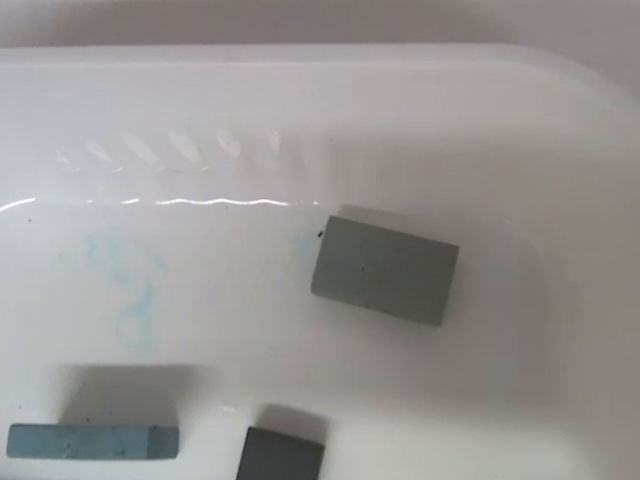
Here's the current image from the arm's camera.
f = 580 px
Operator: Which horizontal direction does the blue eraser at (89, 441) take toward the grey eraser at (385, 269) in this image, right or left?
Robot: right
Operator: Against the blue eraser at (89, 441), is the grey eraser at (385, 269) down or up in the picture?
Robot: up
